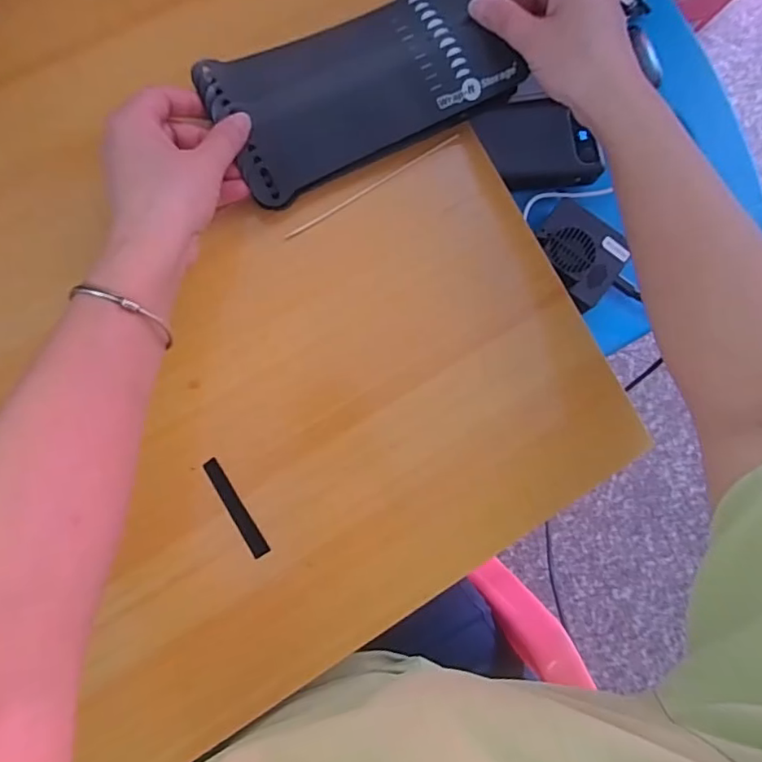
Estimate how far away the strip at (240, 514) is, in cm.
35.9
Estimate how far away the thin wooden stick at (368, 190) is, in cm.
37.2
